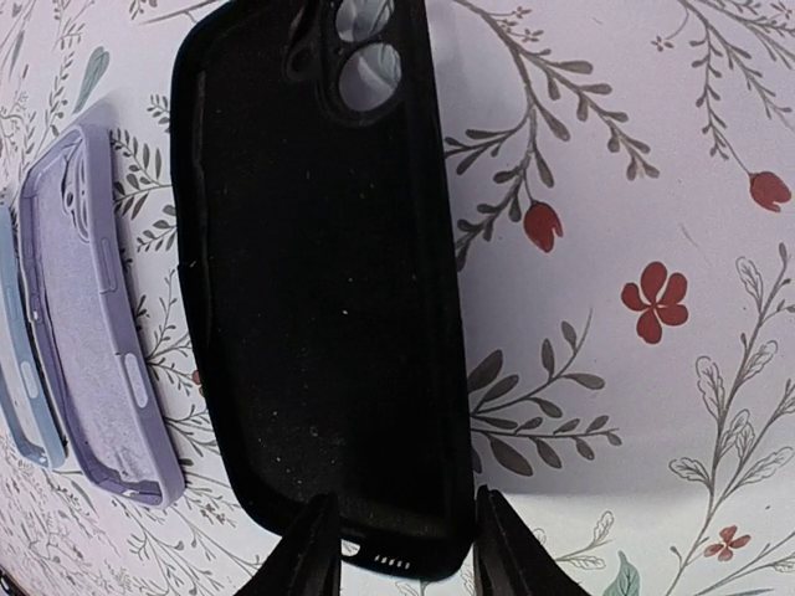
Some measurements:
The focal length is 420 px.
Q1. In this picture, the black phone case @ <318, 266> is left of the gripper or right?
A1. left

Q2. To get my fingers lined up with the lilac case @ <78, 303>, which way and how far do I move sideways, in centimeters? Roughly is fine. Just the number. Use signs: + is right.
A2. -13

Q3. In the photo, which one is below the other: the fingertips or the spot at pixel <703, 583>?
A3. the spot at pixel <703, 583>

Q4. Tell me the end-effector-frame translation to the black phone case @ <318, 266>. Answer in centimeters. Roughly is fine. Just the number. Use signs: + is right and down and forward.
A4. (-2, -5, 3)

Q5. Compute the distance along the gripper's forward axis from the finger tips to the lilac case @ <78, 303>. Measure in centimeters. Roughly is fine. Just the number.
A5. 6

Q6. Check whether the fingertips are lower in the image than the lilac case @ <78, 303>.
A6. yes

